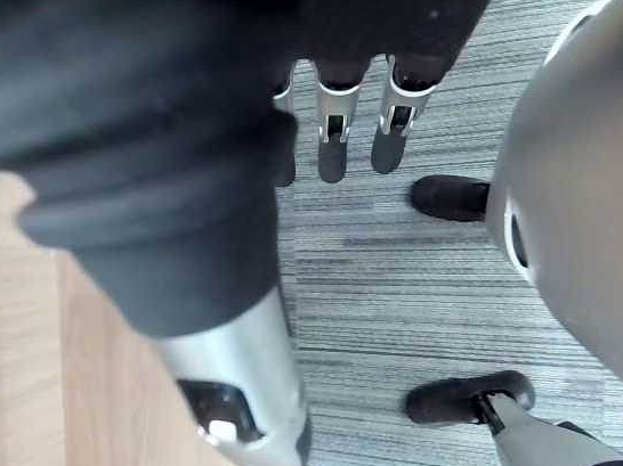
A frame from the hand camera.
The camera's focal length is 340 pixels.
* **measured depth of the surface at (511, 93):** 558 mm.
* **proximity winner the surface at (467, 34) vs the surface at (53, 301):** The surface at (467, 34).
* **the surface at (38, 442) z-depth:** 581 mm.
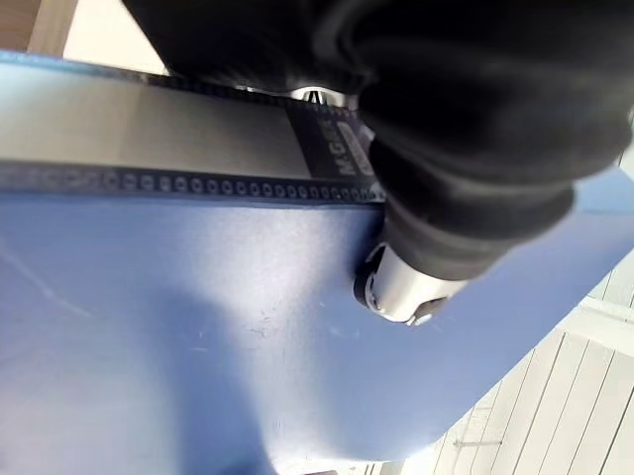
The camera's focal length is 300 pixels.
* **measured depth of the surface at (582, 279):** 146 mm.
* **proximity winner the surface at (423, 407) vs the surface at (85, 427):** The surface at (85, 427).
* **the surface at (186, 143) z-depth:** 80 mm.
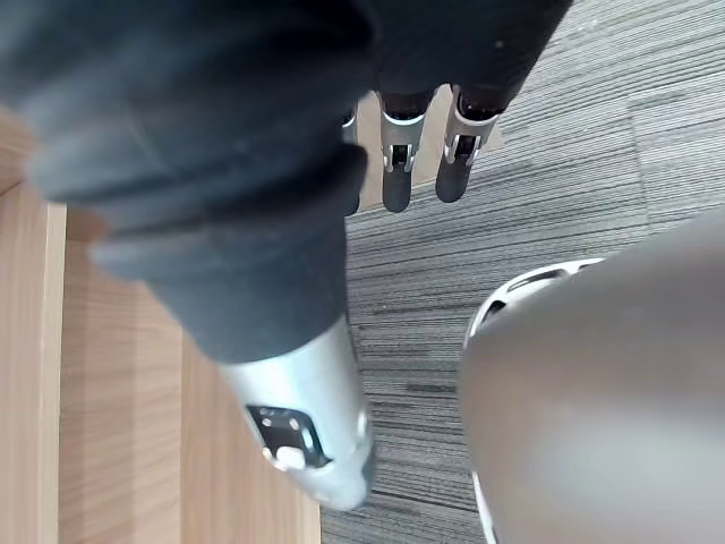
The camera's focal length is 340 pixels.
* **measured depth of the surface at (586, 391):** 91 mm.
* **proximity winner the surface at (510, 495) vs the surface at (713, 336):** The surface at (713, 336).
* **the surface at (354, 387) z-depth:** 78 mm.
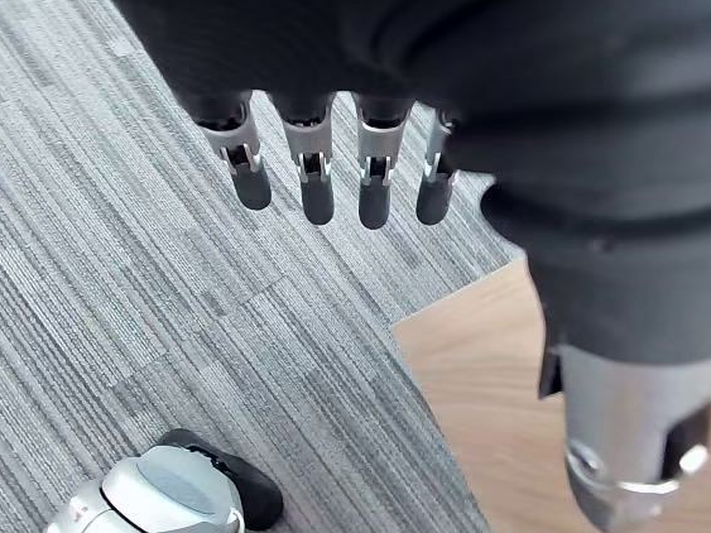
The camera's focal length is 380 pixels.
* **measured depth of the surface at (571, 514):** 386 mm.
* **proximity winner the surface at (278, 143) vs the surface at (46, 262):** The surface at (46, 262).
* **the surface at (501, 484) z-depth:** 481 mm.
